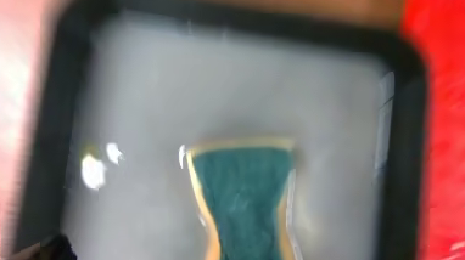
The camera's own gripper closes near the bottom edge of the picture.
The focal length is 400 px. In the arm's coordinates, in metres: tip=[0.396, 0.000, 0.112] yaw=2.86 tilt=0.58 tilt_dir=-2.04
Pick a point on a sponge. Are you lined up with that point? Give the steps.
Sponge: pixel (244, 231)
Spot straight below the gripper: (247, 208)
Gap right in the image ≈ -0.001 m
Gap up in the image ≈ -0.011 m
Image right, in the arm's axes = (cos(yaw), sin(yaw)) = (cos(2.86), sin(2.86)) = (-0.961, 0.278)
Image up, in the arm's axes = (-sin(yaw), cos(yaw)) = (-0.278, -0.961)
Move = gap right × image right + gap up × image up = -0.001 × (-0.961, 0.278) + (-0.011) × (-0.278, -0.961) = (0.004, 0.010) m
Target = tip + move = (0.396, 0.000) + (0.004, 0.010) = (0.400, 0.010) m
Length of the move = √(0.004² + 0.010²) = 0.011 m
Lined up (within 0.02 m)? 0.011 < 0.02, so yes
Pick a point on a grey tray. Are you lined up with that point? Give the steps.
Grey tray: pixel (408, 140)
Spot straight below the gripper: (247, 208)
Gap right in the image ≈ 0.086 m
Gap up in the image ≈ 0.034 m
Image right, in the arm's axes = (cos(yaw), sin(yaw)) = (cos(2.86), sin(2.86)) = (-0.961, 0.278)
Image up, in the arm's axes = (-sin(yaw), cos(yaw)) = (-0.278, -0.961)
Move = gap right × image right + gap up × image up = 0.086 × (-0.961, 0.278) + 0.034 × (-0.278, -0.961) = (-0.092, -0.009) m
Target = tip + move = (0.396, 0.000) + (-0.092, -0.009) = (0.304, -0.009) m
Length of the move = √((-0.092)² + (-0.009)²) = 0.092 m
Lined up (within 0.02 m)? 0.092 ≥ 0.02, so no
